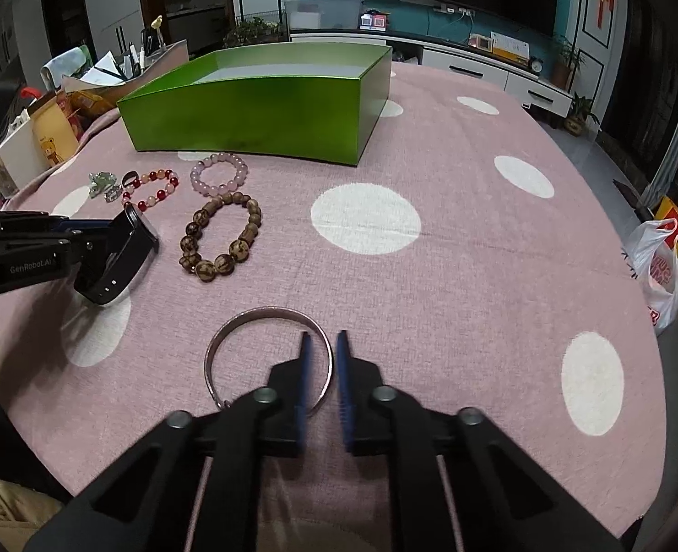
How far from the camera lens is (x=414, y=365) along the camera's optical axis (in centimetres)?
12.6

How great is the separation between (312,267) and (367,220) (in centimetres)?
5.0

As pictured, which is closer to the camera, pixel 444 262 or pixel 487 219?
pixel 444 262

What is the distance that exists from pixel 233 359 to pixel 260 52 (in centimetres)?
40.9

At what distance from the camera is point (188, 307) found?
0.14 meters

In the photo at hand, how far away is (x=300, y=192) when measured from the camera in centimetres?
19.6

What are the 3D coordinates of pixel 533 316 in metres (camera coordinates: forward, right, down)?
(0.139, 0.117, 0.025)

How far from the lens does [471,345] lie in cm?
13.1

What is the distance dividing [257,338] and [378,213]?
111 mm

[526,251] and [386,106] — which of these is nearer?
[526,251]

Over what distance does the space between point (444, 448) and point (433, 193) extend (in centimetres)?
17.7

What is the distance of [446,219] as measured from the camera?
183 mm

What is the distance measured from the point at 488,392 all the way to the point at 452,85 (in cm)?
50.5

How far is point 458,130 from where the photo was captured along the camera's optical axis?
10.65 inches

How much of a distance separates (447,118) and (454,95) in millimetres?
129

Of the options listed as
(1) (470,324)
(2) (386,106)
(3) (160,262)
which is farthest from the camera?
(2) (386,106)

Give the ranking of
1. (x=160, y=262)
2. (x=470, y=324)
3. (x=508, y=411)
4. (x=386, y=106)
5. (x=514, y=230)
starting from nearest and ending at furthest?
(x=508, y=411)
(x=470, y=324)
(x=160, y=262)
(x=514, y=230)
(x=386, y=106)

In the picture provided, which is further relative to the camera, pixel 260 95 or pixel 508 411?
pixel 260 95

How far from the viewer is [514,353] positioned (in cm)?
12.7

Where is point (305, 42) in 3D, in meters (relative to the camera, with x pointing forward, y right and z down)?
(0.282, -0.040, -0.313)

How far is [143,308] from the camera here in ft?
0.45

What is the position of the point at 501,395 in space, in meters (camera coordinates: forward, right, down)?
(0.114, 0.081, 0.059)

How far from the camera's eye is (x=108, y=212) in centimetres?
19.0
